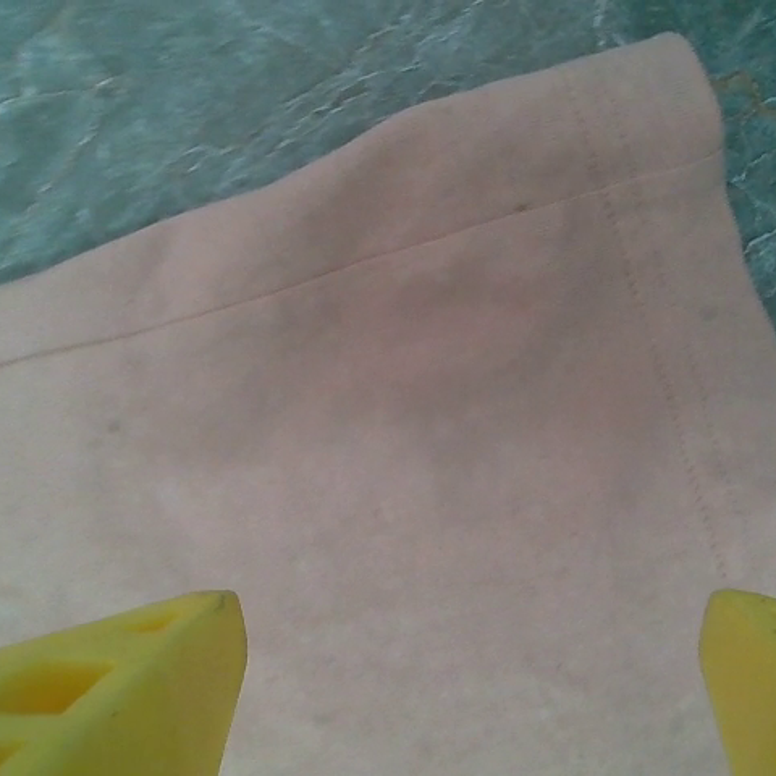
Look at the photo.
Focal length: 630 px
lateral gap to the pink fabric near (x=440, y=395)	left 0.7 centimeters
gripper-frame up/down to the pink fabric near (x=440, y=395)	up 1.0 centimeters
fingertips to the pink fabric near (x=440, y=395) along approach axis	5.3 centimeters
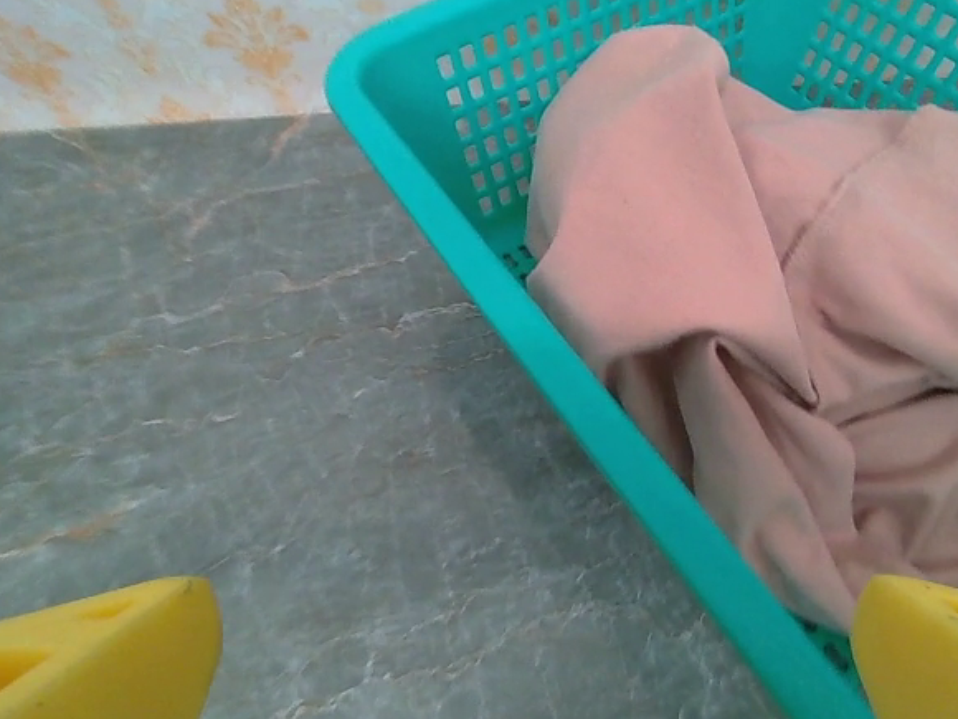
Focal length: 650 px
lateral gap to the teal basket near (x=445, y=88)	left 3.7 centimeters
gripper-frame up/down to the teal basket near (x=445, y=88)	up 5.8 centimeters
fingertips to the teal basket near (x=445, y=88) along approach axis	21.7 centimeters
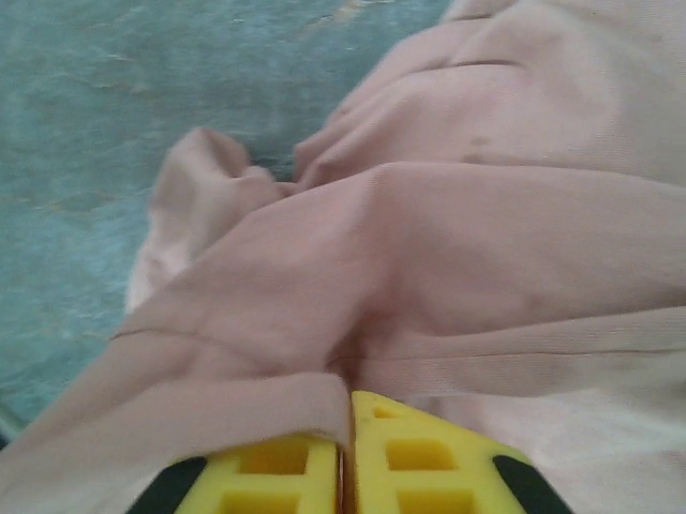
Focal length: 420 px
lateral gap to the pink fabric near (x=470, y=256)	right 3.6 centimeters
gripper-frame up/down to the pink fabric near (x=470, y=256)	up 1.7 centimeters
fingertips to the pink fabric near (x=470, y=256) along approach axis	4.3 centimeters
